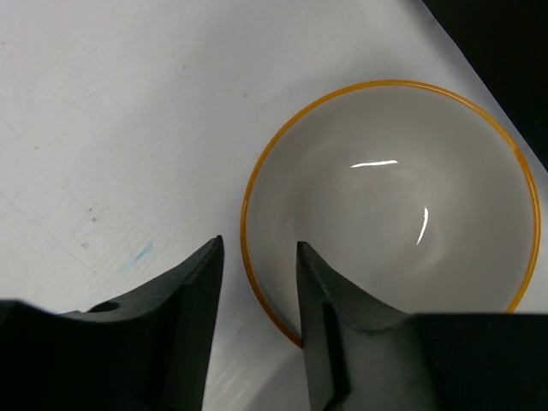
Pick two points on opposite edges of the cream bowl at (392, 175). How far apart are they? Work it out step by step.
Actual size ≈ 11.5 cm
Opposite edges: (241, 227), (533, 182)
Size in pixels = √((533 - 241)² + (227 - 182)²) = 295 px
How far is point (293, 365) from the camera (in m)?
0.173
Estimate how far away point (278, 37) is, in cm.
18.5
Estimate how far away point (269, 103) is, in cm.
18.2
